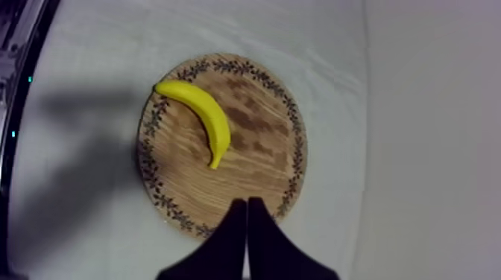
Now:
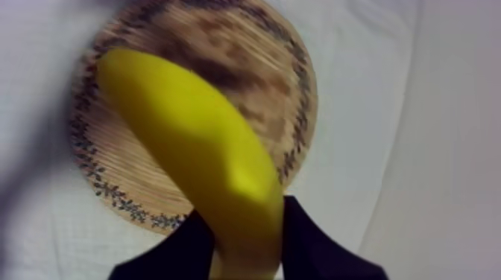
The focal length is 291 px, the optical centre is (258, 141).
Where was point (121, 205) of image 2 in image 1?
[173, 215]
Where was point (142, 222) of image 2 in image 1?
[189, 231]
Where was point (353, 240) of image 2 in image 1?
[347, 259]
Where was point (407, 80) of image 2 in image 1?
[367, 125]
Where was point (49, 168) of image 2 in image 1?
[114, 182]
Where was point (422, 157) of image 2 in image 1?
[389, 179]
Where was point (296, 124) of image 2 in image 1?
[294, 157]
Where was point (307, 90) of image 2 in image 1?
[299, 131]
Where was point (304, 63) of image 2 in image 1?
[295, 113]
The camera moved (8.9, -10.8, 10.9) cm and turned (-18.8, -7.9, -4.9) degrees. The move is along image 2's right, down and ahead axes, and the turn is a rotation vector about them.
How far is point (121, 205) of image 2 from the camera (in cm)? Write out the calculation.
Same point in image 1: (173, 215)
Lens distortion: too large to triangulate
Estimated depth ≈ 29.5 cm
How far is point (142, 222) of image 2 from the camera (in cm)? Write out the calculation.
Same point in image 1: (189, 231)
Lens distortion: too large to triangulate
Estimated depth ≈ 30.9 cm
